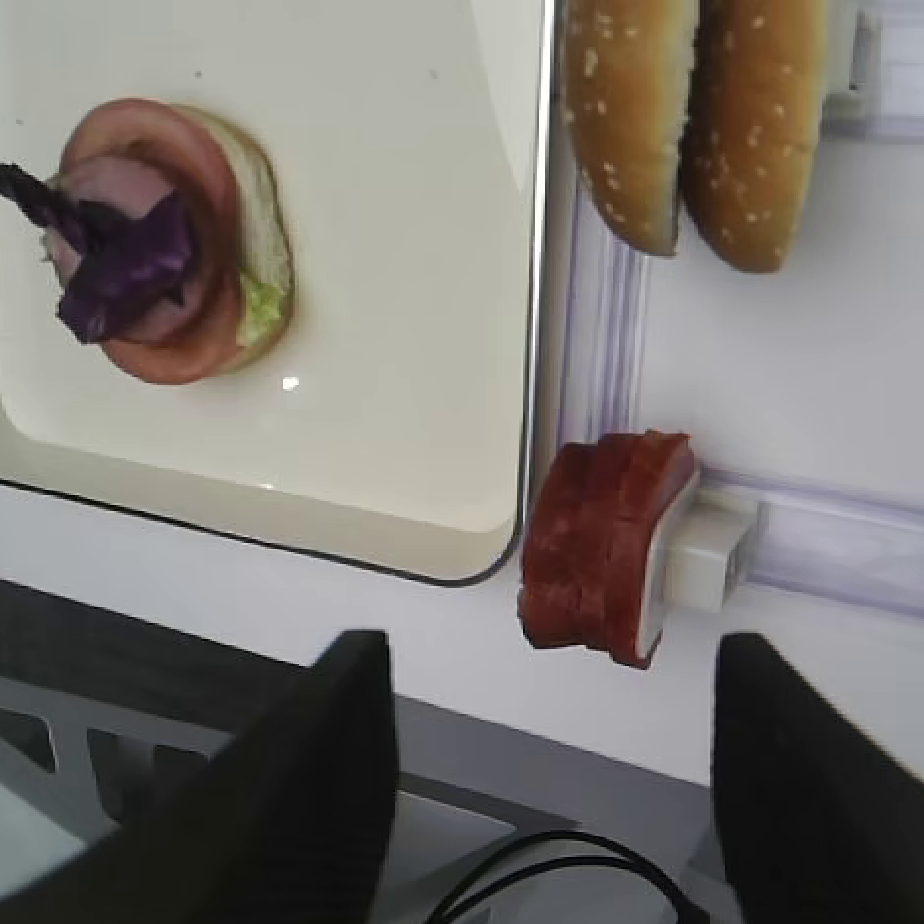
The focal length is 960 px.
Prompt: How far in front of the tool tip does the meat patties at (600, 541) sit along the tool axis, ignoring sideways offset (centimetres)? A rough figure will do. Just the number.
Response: 12

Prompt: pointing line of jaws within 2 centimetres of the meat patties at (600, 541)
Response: No.

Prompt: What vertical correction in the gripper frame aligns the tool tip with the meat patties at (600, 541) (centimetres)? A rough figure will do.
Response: down 4

